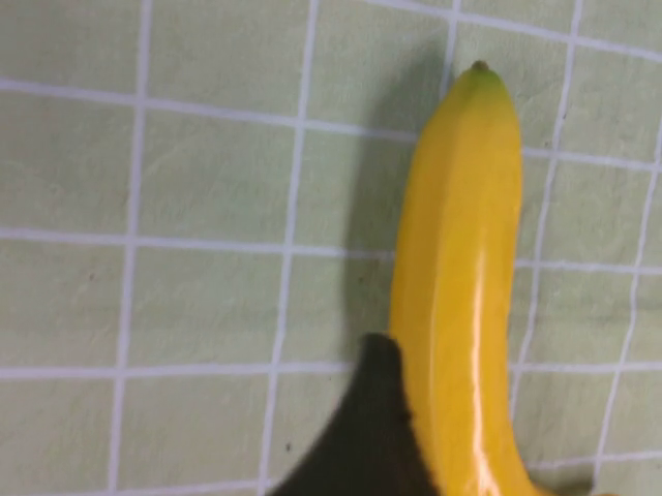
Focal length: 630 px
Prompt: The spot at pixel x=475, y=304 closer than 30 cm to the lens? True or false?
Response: true

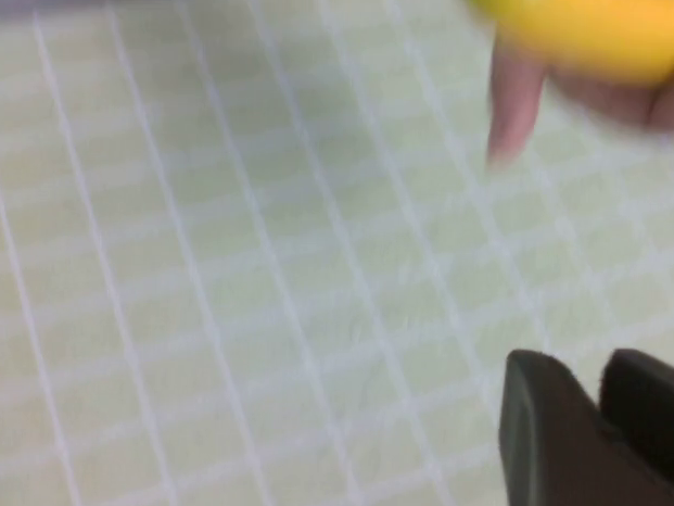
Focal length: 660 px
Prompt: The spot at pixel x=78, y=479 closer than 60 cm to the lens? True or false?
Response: true

